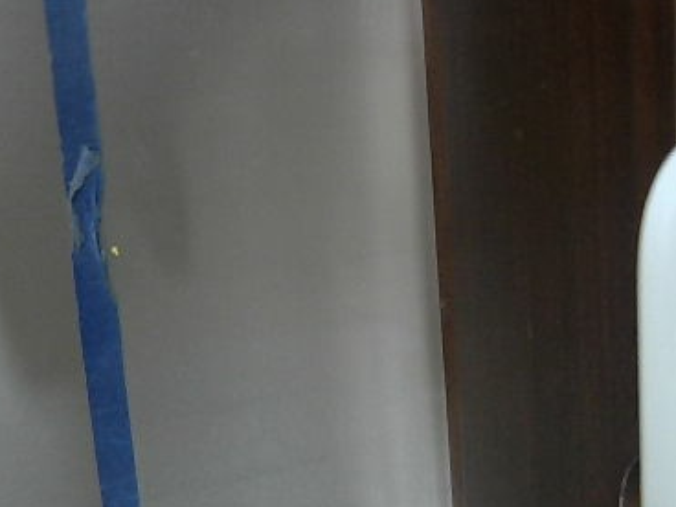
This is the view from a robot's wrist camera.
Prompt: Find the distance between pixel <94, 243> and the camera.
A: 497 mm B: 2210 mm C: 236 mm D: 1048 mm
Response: C

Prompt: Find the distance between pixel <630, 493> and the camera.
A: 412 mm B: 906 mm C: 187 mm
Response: C

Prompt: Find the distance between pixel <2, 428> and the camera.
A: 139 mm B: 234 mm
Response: B

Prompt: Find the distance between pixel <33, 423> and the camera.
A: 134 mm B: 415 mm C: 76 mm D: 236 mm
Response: D

